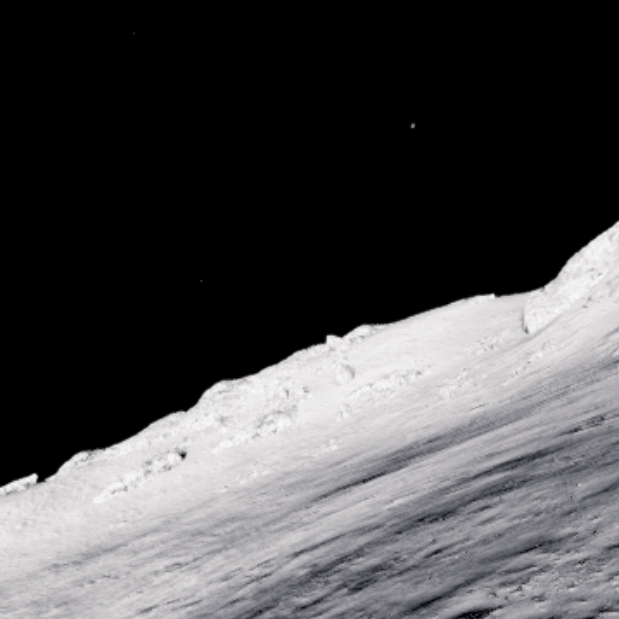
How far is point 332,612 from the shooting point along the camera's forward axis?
921 cm

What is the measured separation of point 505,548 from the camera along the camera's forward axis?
8455mm

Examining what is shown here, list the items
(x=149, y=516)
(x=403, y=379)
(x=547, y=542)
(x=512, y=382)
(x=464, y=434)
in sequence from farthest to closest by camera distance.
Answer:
(x=403, y=379)
(x=149, y=516)
(x=512, y=382)
(x=464, y=434)
(x=547, y=542)

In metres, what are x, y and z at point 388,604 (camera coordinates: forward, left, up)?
(8.19, -1.10, -4.36)

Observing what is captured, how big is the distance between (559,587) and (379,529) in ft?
29.6

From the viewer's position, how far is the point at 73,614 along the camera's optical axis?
30.4 metres

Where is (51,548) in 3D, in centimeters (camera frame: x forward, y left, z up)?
(5530, 2794, -2598)

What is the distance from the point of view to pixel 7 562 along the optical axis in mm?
53875

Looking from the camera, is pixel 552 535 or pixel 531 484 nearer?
pixel 552 535

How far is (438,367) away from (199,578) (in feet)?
149

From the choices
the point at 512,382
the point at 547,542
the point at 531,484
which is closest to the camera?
the point at 547,542

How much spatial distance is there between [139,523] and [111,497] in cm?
1138

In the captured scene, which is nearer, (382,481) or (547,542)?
(547,542)

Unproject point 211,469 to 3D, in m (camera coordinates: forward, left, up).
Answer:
(64.39, 11.98, -19.36)

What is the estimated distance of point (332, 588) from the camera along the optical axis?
11065 mm

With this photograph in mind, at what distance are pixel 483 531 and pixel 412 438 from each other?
118 feet

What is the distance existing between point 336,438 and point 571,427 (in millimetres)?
41880

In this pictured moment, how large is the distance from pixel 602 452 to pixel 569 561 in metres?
6.68

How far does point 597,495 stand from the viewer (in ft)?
30.8

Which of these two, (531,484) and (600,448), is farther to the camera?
(600,448)

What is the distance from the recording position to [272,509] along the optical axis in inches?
1442

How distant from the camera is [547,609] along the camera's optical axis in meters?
5.79

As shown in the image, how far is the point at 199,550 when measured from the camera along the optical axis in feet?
106
